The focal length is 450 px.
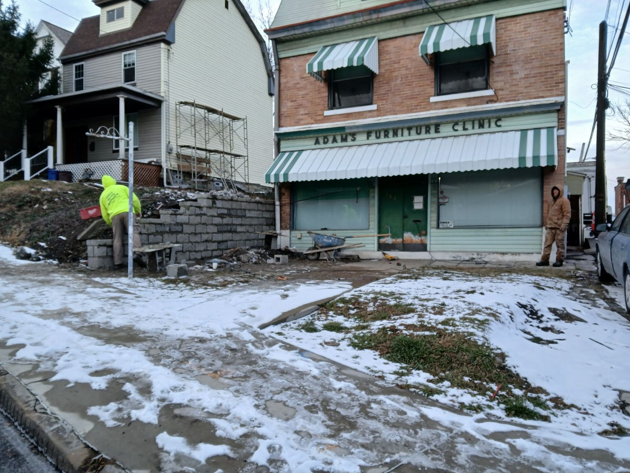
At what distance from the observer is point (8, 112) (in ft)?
62.0

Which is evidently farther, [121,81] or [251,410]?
[121,81]

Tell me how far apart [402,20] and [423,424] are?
12.0m

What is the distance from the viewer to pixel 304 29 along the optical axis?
44.4 ft

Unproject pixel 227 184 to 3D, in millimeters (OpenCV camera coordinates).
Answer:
(-3847, -2258, 19821)

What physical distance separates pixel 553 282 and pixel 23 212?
13267 millimetres

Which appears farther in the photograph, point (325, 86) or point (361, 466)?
point (325, 86)

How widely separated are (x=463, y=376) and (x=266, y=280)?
508cm

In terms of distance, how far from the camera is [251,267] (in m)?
10.5

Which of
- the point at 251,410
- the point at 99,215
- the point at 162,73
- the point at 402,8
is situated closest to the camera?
the point at 251,410

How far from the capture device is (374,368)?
420 centimetres

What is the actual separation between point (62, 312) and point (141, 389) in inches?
111

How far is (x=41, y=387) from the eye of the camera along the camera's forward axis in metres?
3.59

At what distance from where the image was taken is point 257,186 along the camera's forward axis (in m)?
21.8

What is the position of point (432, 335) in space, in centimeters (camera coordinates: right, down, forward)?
(122, 103, 469)

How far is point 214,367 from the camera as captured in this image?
13.5 ft

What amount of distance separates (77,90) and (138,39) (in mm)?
4233

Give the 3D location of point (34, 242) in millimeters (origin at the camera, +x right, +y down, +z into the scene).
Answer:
(-6431, 142, 10363)

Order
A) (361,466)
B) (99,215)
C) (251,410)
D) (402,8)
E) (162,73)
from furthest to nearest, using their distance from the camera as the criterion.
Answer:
(162,73) → (402,8) → (99,215) → (251,410) → (361,466)

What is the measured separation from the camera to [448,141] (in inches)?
466

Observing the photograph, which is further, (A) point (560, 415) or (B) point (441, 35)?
(B) point (441, 35)

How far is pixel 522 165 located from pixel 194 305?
26.3 ft

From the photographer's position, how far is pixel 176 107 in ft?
65.0
